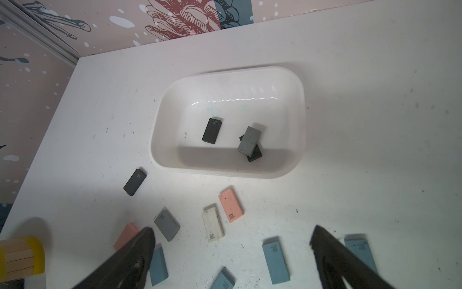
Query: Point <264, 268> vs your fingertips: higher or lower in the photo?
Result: Lower.
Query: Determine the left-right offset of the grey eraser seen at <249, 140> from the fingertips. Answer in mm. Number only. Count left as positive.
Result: -27
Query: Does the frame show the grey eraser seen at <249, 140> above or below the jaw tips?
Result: Above.
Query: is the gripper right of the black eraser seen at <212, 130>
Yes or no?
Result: Yes.
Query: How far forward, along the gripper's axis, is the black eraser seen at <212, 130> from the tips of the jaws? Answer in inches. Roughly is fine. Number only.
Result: 9
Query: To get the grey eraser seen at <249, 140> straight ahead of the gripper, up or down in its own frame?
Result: down
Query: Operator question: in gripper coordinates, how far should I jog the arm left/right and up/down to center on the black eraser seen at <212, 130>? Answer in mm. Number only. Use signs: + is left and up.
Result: [40, -31]
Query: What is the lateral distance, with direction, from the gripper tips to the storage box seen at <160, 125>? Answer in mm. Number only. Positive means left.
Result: 132
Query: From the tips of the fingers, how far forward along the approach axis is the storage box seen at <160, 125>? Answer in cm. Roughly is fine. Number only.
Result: 21
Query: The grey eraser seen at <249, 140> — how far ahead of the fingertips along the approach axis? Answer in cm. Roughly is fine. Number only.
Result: 18
